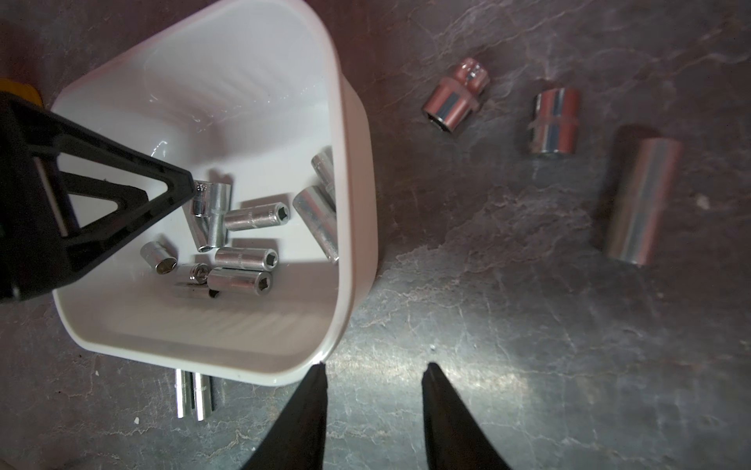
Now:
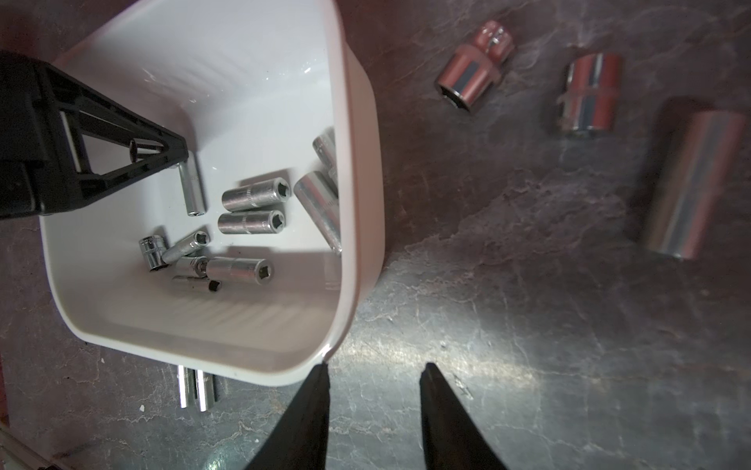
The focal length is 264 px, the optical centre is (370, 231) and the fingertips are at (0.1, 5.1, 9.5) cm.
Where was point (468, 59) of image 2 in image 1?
[450, 90]
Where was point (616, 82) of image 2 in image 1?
[576, 112]
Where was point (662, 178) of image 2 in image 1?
[619, 194]
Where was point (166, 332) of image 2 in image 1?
[167, 340]
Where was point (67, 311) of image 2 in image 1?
[69, 321]
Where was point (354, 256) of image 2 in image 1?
[350, 261]
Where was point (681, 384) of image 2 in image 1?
[644, 379]
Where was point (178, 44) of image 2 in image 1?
[188, 73]
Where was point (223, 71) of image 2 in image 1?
[228, 94]
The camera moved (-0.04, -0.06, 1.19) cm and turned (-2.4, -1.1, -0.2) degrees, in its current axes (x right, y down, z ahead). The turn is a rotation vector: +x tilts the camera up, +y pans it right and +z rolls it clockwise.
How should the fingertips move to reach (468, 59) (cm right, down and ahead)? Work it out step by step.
Match in image 1: (450, 90)
Lens distortion: small
Without the rotation = (450, 90) rotated by (2.4, 1.1, 0.2) degrees = (458, 75)
Disparity in y = 75 - 59 = 16 px
Pixels from centre = 75 - 231 = -156 px
Depth = (focal length · move down - pixels from centre · move ahead) / disparity = (264 · (-0.06) - (-156) · 1.19) / 16 = (-15.84 - (-185.64)) / 16 = 169.8 / 16 = 10.6 cm
Right of the camera ≈ 3.9 cm
Down from the camera ≈ -6.4 cm
Offset = (right, down, depth) - fingertips = (3.9, -6.4, 10.6) - (0.1, 5.1, 9.5) = (3.8, -11.5, 1.1) cm
Would closing now pinch that exact spot? no
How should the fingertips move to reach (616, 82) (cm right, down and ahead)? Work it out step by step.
Match in image 1: (576, 112)
Lens distortion: small
Without the rotation = (576, 112) rotated by (2.4, 1.1, 0.2) degrees = (589, 97)
Disparity in x = 589 - 616 = -27 px
Pixels from centre = 589 - 370 = 219 px
Depth = (focal length · move right - pixels from centre · move ahead) / disparity = (264 · (-0.04) - 219 · 1.19) / (-27) = (-10.56 - 260.61) / (-27) = -271.17 / (-27) = 10.0 cm
Right of the camera ≈ 9.3 cm
Down from the camera ≈ -5.2 cm
Offset = (right, down, depth) - fingertips = (9.3, -5.2, 10.0) - (0.1, 5.1, 9.5) = (9.2, -10.3, 0.5) cm
Would closing now pinch that exact spot? no
